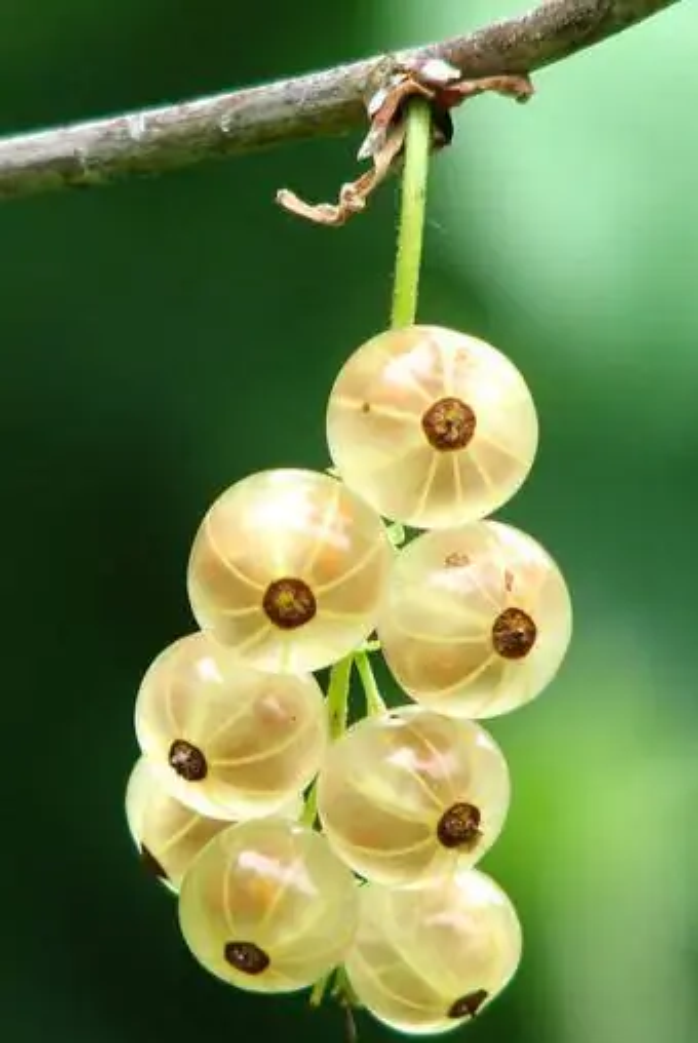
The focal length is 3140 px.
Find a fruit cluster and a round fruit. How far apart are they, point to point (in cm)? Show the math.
Fruit cluster: pixel (300, 740), depth ≈ 13.5 cm
Round fruit: pixel (432, 426), depth ≈ 13.1 cm
Offset in the image plane ≈ 1.5 cm
Depth offset = 13.5 - 13.1 = 0.4 cm
Total distance = √(offset in the image plane² + depth offset²) = √(1.5² + 0.4²) = 1.6 cm
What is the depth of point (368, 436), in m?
0.13
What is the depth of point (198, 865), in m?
0.14
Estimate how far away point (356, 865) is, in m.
0.14
